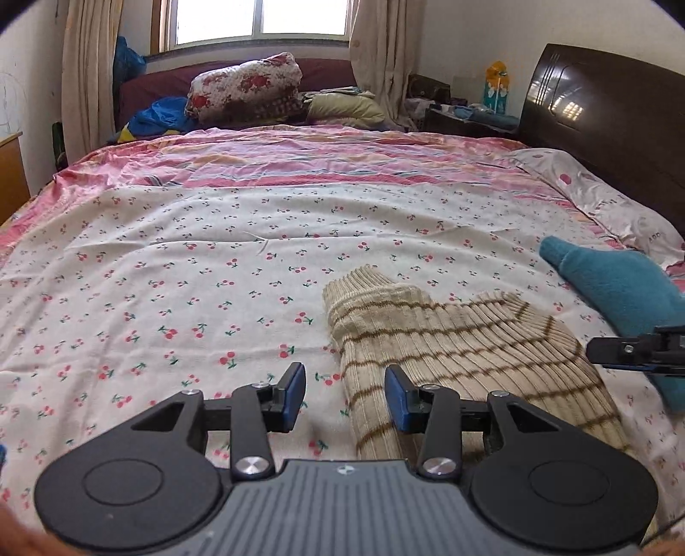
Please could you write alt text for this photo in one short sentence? A black gripper faces a striped beige knit garment lying on a patterned bed in a bedroom.
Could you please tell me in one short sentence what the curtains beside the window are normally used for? They are normally used to block light and give privacy.
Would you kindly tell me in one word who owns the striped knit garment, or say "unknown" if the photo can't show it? Unknown
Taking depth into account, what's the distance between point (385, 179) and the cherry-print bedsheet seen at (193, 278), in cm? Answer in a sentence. It's about 43.3cm.
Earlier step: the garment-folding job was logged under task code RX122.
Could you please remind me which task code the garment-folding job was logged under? Task code RX122
